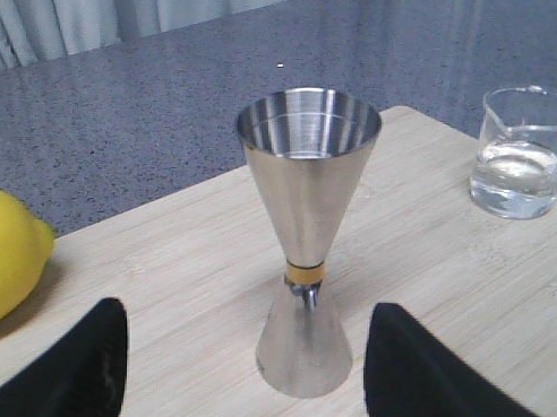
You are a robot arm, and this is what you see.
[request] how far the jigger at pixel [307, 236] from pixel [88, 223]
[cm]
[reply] around 20.8 centimetres
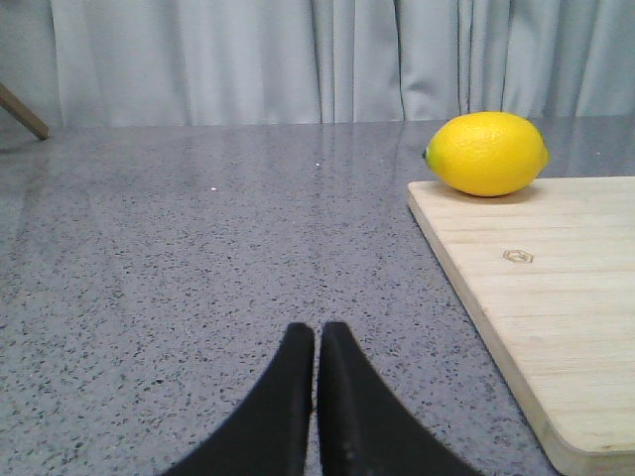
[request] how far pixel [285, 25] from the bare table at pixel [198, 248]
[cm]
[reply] around 42.1 centimetres
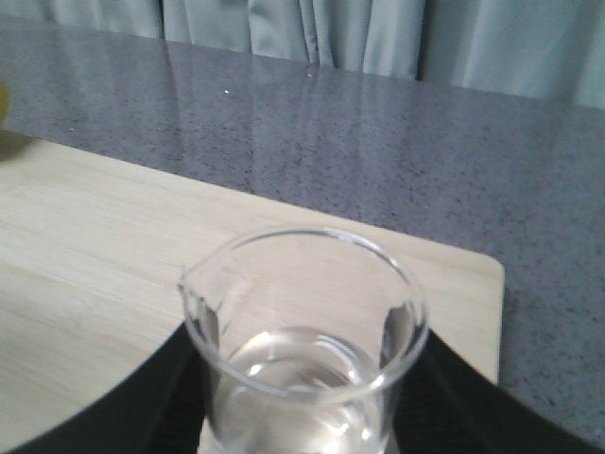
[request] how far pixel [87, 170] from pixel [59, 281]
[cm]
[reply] around 9.4 centimetres
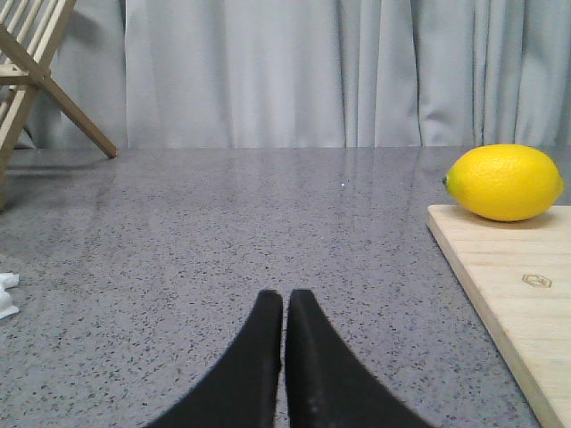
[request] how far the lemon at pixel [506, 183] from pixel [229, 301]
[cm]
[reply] around 22.9 centimetres
